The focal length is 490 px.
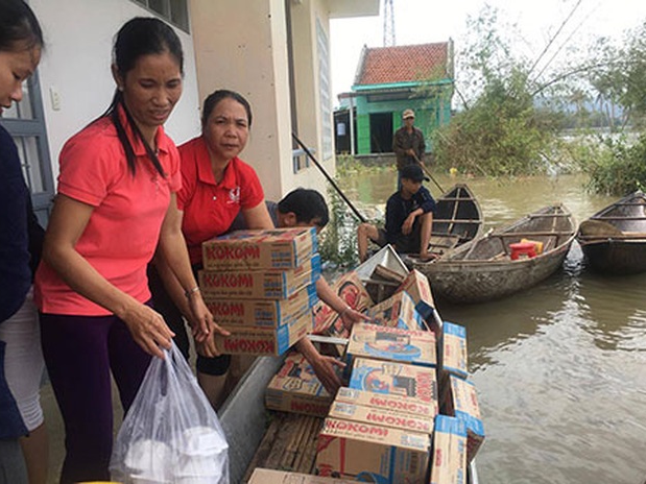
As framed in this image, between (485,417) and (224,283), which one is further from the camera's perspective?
(485,417)

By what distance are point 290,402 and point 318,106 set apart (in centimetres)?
538

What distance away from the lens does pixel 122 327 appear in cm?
143

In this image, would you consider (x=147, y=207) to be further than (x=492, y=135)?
No

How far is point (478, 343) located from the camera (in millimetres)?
4328

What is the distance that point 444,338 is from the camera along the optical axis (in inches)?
86.0

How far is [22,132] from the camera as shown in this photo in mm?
2668

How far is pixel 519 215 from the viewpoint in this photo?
9876mm

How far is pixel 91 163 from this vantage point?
1221 mm

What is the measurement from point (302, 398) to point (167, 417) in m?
0.99

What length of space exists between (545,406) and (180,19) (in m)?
4.88

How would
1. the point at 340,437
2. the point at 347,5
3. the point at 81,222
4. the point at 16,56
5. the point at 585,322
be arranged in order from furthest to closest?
the point at 347,5
the point at 585,322
the point at 340,437
the point at 81,222
the point at 16,56

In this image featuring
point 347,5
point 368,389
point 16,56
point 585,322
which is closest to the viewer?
point 16,56

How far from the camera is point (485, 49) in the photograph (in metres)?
15.6

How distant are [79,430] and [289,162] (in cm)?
276

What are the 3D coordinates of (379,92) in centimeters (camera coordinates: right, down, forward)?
(202, -537, 1760)

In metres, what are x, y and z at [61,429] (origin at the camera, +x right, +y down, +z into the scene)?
(-1.34, 0.96, 2.54)

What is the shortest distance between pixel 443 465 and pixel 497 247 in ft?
16.5

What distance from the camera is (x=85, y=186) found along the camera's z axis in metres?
1.20

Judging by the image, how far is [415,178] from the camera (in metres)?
4.80

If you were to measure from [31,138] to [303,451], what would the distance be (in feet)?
7.46

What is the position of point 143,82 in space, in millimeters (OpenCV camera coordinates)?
(-492, -437, 1355)

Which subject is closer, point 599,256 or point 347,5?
point 599,256
